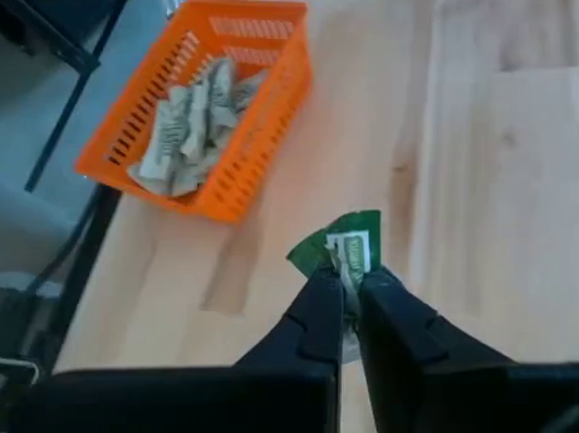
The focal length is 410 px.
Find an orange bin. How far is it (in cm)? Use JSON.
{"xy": [245, 30], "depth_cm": 29.7}
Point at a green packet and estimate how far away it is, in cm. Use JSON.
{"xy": [342, 246], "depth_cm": 10.2}
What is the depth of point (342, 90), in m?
0.294
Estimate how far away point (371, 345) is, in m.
0.084
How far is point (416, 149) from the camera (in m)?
0.253
